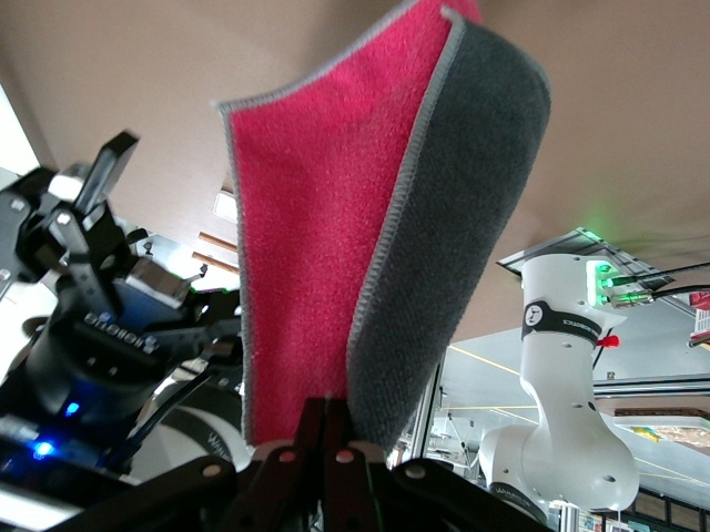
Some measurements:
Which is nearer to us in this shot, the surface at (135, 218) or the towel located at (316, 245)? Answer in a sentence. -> Between the surface at (135, 218) and the towel located at (316, 245), the one closer to the camera is the towel located at (316, 245).
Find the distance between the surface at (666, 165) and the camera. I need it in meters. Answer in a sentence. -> The surface at (666, 165) lies at roughly 0.517 m from the camera.
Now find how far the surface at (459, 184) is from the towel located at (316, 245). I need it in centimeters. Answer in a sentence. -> The distance separating the towel located at (316, 245) and the surface at (459, 184) is roughly 6.6 cm.
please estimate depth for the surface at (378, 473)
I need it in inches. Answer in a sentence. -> The surface at (378, 473) has a depth from the camera of 4.5 in.
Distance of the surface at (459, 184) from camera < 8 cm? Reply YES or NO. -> NO.
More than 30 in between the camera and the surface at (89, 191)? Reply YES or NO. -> NO.
